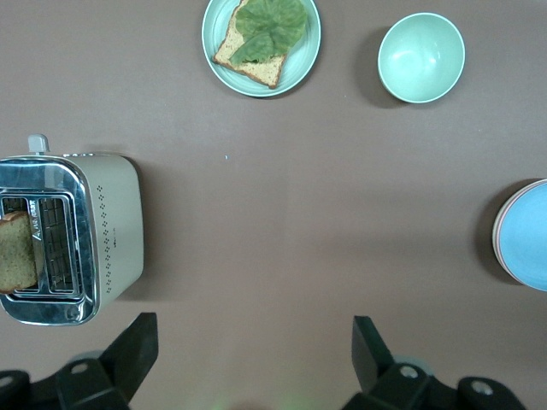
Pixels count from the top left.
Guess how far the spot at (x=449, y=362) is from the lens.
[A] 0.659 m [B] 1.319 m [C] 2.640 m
A
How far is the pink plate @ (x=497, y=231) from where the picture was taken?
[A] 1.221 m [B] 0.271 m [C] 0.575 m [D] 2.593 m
C
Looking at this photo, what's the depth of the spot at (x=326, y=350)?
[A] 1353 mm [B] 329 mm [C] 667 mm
C
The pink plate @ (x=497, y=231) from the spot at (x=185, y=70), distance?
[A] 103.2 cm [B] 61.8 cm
B
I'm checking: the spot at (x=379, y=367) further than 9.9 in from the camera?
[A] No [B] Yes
A
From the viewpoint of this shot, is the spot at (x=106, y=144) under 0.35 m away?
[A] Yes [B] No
B
